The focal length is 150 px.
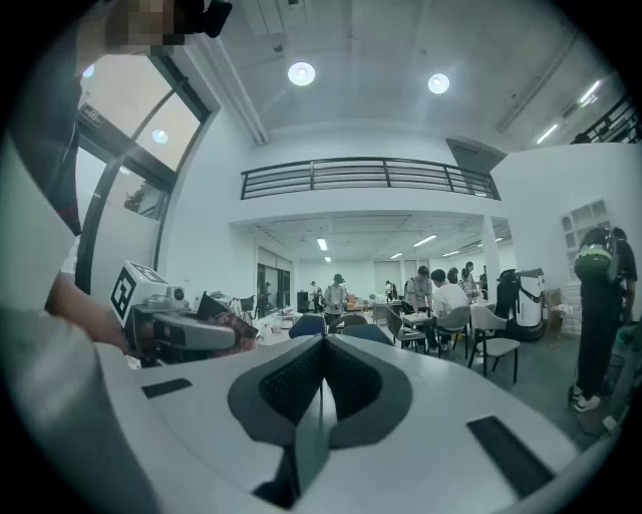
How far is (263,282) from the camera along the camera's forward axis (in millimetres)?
4833

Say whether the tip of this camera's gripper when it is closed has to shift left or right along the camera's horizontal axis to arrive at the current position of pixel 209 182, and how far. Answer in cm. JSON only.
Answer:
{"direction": "left", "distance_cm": 216.8}

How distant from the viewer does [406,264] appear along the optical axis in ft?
20.46

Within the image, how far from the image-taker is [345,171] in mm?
3105

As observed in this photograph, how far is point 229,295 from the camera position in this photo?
2908mm

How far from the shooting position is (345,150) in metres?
3.34

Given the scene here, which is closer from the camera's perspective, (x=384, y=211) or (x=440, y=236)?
(x=384, y=211)

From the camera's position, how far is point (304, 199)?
289.5 centimetres

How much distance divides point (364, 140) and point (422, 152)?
1619 mm

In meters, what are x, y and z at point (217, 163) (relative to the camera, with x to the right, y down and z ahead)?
(-2.182, -1.924, 2.479)

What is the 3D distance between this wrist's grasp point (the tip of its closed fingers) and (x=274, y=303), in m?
6.02

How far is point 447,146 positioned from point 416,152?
1.39 meters

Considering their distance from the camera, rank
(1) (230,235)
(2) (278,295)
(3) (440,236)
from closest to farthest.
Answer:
1. (1) (230,235)
2. (3) (440,236)
3. (2) (278,295)

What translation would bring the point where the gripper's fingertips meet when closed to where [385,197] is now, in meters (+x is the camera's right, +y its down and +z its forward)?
(1.237, -1.198, 2.618)

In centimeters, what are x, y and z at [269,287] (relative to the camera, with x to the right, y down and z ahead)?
(-191.2, 113.8, 522.1)

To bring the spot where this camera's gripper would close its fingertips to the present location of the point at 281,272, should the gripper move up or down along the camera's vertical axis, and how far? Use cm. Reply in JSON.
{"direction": "down", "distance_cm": 62.8}

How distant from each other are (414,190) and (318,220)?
2.22 m

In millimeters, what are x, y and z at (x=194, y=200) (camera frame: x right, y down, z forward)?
(-2200, -955, 2055)

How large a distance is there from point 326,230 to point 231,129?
3.58 m

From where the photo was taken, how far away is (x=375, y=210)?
2740 mm

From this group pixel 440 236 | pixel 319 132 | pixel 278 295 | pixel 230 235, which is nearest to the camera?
pixel 230 235

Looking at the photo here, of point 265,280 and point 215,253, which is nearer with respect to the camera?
point 215,253

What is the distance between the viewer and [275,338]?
3.58 m

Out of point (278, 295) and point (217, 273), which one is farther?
point (278, 295)

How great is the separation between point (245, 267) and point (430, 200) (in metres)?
4.51

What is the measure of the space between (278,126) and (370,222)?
3.71m

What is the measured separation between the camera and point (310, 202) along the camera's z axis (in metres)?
2.87
